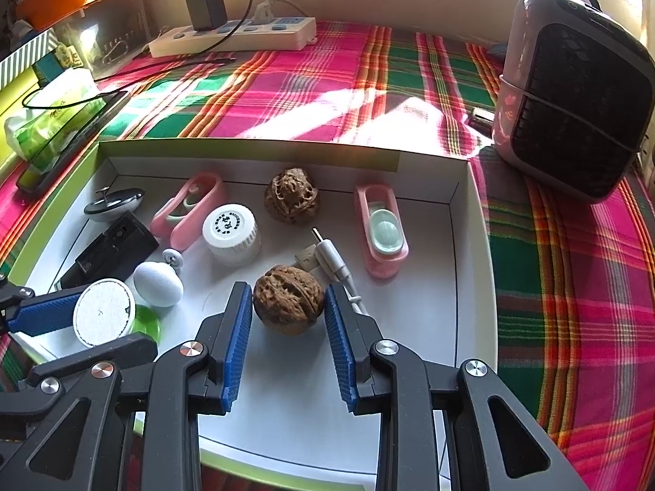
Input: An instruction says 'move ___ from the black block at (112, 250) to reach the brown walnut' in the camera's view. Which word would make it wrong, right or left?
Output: Left
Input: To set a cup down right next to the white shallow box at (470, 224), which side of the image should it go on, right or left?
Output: Right
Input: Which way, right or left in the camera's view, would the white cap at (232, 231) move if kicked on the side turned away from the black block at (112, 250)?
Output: Left
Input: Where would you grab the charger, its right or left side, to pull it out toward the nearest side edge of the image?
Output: Left
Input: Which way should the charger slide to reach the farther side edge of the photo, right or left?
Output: Right
